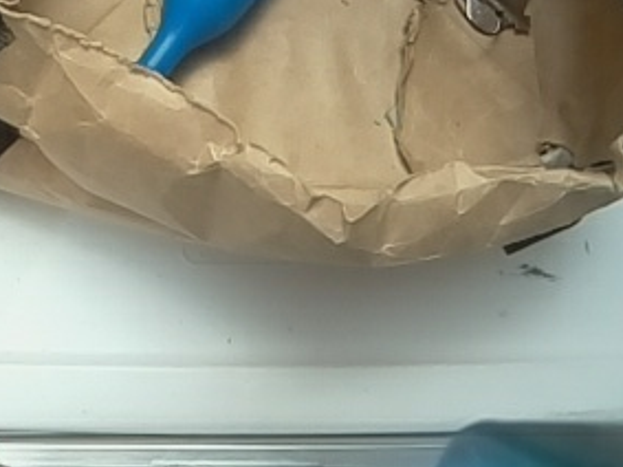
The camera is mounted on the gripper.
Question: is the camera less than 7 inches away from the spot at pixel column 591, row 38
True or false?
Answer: False.

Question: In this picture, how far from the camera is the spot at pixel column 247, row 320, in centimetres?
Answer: Around 28.5 centimetres.

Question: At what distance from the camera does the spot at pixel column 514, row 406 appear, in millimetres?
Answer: Around 302 millimetres.

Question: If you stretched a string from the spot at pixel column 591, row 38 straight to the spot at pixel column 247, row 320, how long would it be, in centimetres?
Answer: Around 17.1 centimetres.

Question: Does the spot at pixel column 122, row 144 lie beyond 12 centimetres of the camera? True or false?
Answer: True.

